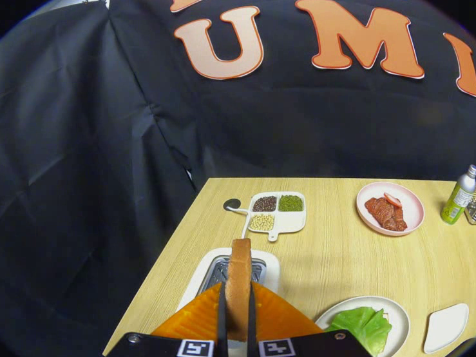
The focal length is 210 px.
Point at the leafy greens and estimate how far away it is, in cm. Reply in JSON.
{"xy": [364, 327], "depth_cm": 25.0}
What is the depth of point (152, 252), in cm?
92.9
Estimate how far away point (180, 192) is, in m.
1.01
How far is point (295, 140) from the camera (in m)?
0.72
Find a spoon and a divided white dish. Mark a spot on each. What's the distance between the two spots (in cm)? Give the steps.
Spoon: at (237, 208), depth ≈ 61.3 cm
Divided white dish: at (293, 221), depth ≈ 50.8 cm
Difference across the image ≈ 14.3 cm
Depth difference = 61.3 - 50.8 = 10.5 cm
Straight-line distance = √(difference across the image² + depth difference²) = √(14.3² + 10.5²) = 17.7 cm
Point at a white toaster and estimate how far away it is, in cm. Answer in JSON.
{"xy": [270, 263], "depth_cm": 26.3}
